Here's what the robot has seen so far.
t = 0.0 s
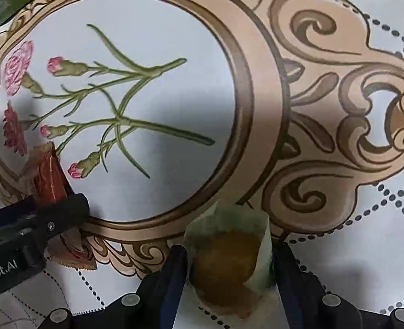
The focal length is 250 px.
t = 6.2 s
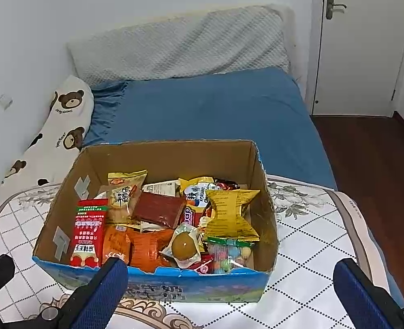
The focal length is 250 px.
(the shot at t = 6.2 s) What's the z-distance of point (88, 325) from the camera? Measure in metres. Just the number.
0.07
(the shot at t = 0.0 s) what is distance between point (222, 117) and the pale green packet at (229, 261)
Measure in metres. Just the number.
0.05
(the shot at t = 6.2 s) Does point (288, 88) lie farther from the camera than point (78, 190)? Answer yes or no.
Yes.
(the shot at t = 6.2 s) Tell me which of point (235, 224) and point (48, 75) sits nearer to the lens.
point (235, 224)
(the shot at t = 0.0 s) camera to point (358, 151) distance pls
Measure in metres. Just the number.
0.08
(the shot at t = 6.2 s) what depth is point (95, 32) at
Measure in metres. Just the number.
1.50
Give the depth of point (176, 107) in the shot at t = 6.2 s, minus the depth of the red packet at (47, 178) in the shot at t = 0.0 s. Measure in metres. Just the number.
1.20
